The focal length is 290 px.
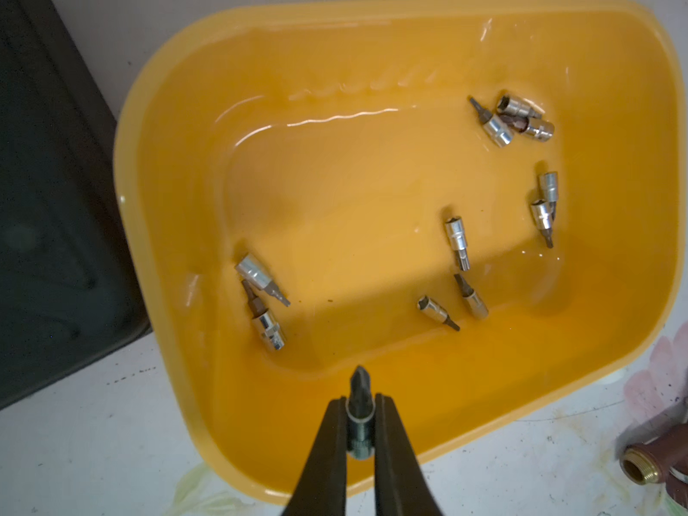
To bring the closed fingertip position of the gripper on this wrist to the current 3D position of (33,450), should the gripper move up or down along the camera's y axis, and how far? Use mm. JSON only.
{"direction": "down", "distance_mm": 37}

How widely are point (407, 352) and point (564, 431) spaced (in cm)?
17.2

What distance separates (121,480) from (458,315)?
0.674 ft

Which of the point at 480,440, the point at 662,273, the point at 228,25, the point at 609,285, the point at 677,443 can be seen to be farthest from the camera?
the point at 677,443

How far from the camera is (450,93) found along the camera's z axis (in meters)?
0.161

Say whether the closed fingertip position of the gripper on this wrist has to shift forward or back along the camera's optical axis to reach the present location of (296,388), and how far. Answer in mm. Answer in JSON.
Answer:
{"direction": "forward", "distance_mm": 66}

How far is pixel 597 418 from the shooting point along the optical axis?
0.786 feet

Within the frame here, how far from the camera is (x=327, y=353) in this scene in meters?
0.171

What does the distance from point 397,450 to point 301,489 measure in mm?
23

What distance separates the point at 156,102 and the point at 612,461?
1.313 feet

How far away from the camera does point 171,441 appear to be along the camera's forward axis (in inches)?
6.38

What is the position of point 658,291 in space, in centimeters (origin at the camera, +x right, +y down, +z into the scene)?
(17.1, 1.7, 14.7)

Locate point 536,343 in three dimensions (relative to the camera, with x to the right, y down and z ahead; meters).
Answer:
(0.114, 0.047, 0.166)

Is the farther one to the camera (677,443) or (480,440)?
(677,443)

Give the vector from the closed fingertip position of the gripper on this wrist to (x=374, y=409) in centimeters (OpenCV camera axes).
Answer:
(0.4, -0.6, -0.8)

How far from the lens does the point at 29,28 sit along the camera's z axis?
91 millimetres

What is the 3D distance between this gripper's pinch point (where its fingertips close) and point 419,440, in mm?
49

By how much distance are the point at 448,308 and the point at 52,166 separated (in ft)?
0.615

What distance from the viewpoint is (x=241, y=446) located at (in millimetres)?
114

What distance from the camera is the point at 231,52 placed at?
88mm

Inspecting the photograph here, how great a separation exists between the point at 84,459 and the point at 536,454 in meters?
0.299

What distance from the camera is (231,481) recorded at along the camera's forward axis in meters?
0.104

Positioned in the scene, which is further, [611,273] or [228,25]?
[611,273]

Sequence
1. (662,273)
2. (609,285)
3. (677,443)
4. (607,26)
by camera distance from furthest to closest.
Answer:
(677,443), (609,285), (662,273), (607,26)

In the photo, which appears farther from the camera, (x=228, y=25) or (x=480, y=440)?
(x=480, y=440)

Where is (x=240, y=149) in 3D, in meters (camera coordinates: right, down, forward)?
(-0.050, -0.049, 0.143)

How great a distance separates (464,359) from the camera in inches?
6.59
